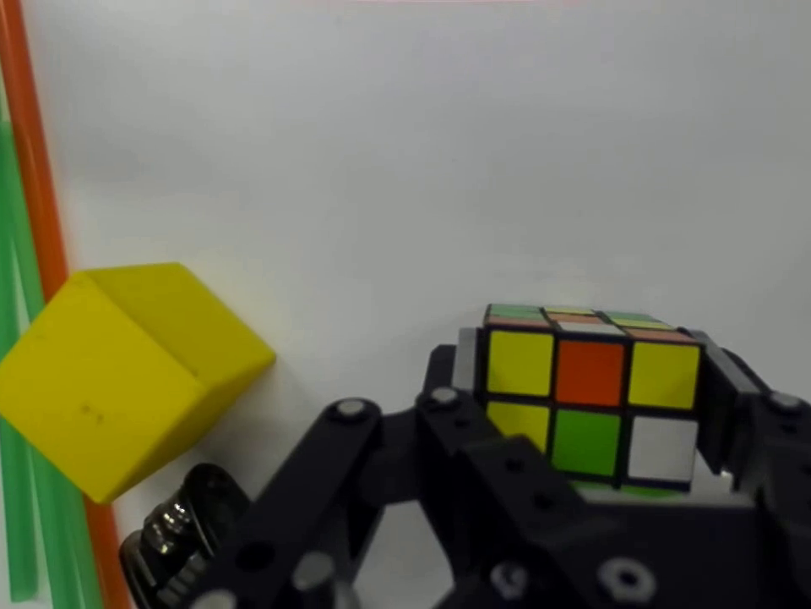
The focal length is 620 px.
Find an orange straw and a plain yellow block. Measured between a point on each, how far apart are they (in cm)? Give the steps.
Orange straw: at (30, 152), depth ~ 22.2 cm
Plain yellow block: at (122, 370), depth ~ 17.1 cm
Offset across the image ~ 9.4 cm
Depth offset = 22.2 - 17.1 = 5.1 cm
Straight-line distance = sqrt(offset across the image**2 + depth offset**2) = sqrt(9.4**2 + 5.1**2) = 10.7 cm
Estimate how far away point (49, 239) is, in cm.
22.5
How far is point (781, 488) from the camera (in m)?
0.10
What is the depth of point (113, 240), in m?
0.23
